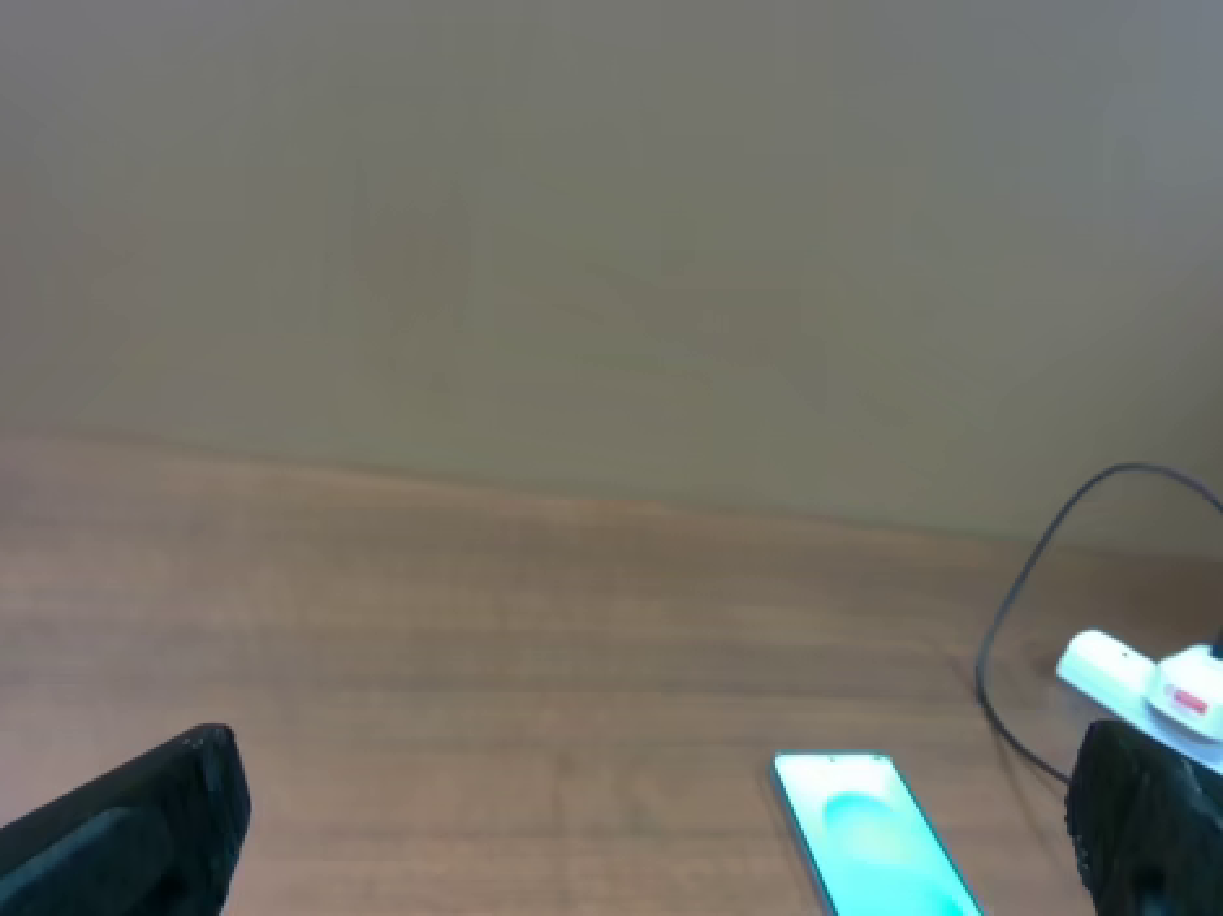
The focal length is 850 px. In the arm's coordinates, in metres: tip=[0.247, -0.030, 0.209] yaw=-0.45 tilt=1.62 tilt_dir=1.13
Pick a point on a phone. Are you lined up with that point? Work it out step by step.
Phone: pixel (888, 880)
Spot straight below the gripper: below the image
Gap right in the image ≈ 0.154 m
Gap up in the image ≈ 0.200 m
Image right, in the arm's axes = (cos(yaw), sin(yaw)) = (cos(-0.45), sin(-0.45)) = (0.900, -0.435)
Image up, in the arm's axes = (-sin(yaw), cos(yaw)) = (0.435, 0.900)
Move = gap right * image right + gap up * image up = 0.154 * (0.900, -0.435) + 0.200 * (0.435, 0.900) = (0.226, 0.113) m
New position = tip + move = (0.247, -0.030) + (0.226, 0.113) = (0.473, 0.083) m
Distance to move = sqrt(0.226^2 + 0.113^2) = 0.253 m
Lined up (within 0.02 m)? 0.253 >= 0.02, so no
